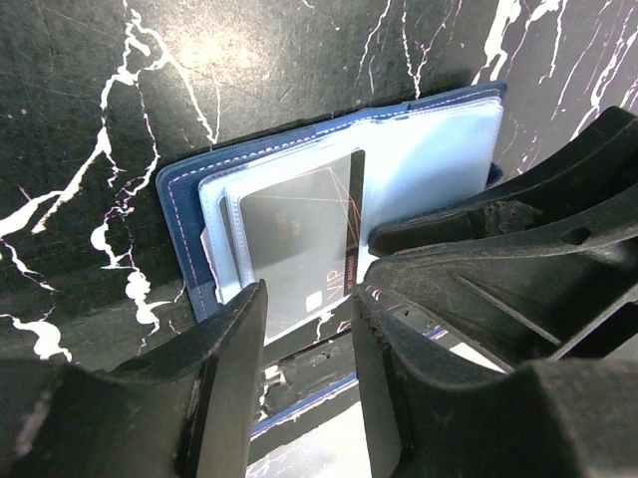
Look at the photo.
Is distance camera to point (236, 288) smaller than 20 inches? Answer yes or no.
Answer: Yes
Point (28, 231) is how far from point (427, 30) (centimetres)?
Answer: Straight line: 15.1 centimetres.
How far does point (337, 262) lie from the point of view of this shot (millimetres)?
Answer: Close to 182 millimetres.
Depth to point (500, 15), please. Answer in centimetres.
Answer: Point (500, 15) sits about 16.4 centimetres away.
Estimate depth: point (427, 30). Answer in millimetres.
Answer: Its depth is about 146 millimetres.
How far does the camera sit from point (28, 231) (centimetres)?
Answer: Looks like 11.0 centimetres.
